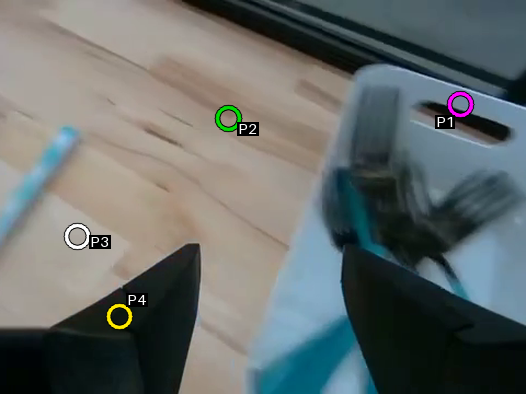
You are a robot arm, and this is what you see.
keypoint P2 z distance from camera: 0.280 meters
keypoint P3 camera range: 0.220 meters
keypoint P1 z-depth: 0.208 meters
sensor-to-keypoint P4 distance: 0.060 meters
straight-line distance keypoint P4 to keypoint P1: 0.215 meters
